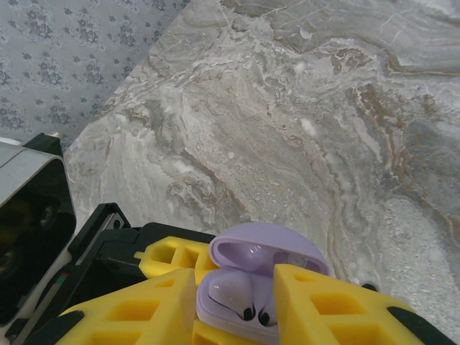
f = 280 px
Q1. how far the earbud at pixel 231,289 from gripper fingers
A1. 1.6 centimetres, roughly.

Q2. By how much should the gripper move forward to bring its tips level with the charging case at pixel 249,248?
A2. That'd be 1.8 centimetres.

